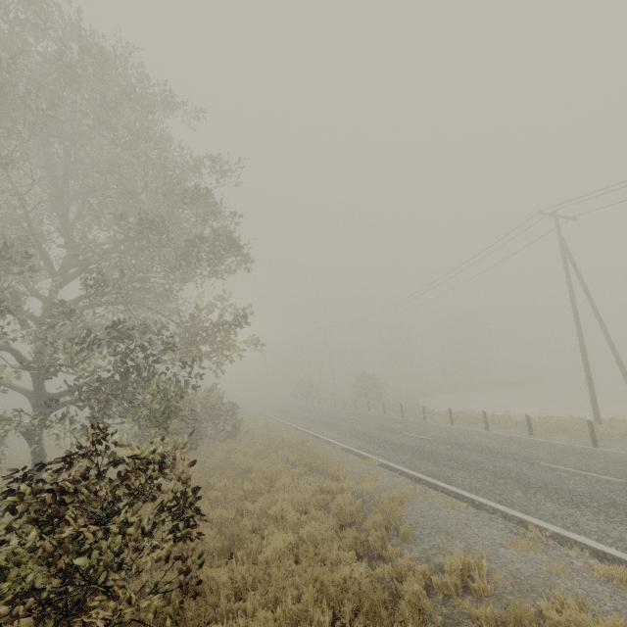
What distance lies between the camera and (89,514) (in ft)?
13.8

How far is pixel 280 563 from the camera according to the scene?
5820mm

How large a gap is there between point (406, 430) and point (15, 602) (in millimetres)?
16897

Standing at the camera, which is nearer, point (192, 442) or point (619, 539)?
point (619, 539)

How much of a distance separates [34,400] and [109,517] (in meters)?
10.5

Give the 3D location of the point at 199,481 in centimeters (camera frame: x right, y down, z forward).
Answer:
(-406, 597, 1115)

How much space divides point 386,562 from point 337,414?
21.2 m

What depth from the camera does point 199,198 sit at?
476 inches

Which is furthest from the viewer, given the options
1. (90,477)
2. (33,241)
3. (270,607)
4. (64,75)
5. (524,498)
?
(33,241)

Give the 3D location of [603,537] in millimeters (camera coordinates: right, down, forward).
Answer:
(5621, 4332, 6066)

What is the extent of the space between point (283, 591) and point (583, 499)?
24.2 ft

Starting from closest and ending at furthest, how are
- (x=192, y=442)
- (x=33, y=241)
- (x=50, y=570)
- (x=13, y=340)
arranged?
1. (x=50, y=570)
2. (x=13, y=340)
3. (x=33, y=241)
4. (x=192, y=442)

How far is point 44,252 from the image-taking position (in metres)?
12.8

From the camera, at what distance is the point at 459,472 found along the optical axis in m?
10.2

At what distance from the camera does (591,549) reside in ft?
19.2

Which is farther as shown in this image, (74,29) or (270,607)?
(74,29)

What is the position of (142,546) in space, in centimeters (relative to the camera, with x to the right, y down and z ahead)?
(-223, 304, 409)

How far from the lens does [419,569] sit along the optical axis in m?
5.50

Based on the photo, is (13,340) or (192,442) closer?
(13,340)

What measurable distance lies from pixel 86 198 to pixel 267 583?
16.1 m

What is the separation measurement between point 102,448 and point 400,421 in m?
19.0

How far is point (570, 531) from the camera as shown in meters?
6.39
